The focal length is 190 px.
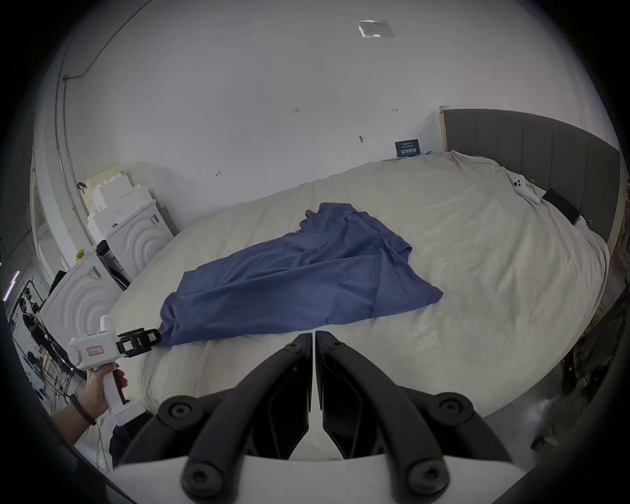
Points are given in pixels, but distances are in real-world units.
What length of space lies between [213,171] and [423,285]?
1389mm

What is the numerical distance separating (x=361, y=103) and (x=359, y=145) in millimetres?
285

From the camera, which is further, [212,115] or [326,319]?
[212,115]

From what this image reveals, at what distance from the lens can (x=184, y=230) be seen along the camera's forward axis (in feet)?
3.675

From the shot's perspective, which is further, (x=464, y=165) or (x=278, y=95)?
(x=278, y=95)

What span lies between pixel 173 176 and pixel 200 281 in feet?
3.947

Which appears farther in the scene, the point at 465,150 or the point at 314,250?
the point at 465,150

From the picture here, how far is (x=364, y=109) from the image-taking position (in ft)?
2.986

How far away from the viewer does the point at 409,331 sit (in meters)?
0.233

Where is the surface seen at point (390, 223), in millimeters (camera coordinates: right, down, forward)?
(195, -74, 457)

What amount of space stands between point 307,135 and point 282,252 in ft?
2.975

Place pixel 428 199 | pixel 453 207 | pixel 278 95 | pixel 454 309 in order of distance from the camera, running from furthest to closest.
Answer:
pixel 278 95
pixel 428 199
pixel 453 207
pixel 454 309

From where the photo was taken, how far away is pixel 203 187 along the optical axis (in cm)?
118.0

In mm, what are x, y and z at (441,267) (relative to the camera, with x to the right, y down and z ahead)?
(237, 28, 299)

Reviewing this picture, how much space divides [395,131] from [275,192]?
0.905 meters

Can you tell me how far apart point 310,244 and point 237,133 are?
1042 millimetres

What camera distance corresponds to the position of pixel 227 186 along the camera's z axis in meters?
1.189

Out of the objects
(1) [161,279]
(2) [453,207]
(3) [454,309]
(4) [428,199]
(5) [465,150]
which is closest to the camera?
(3) [454,309]

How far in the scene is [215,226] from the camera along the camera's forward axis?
0.909 metres

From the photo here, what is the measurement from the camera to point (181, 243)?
88.7 centimetres

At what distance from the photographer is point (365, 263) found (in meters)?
0.353

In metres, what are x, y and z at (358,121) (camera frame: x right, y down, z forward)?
(0.266, -0.812, 0.960)

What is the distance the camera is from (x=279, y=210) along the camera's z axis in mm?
783
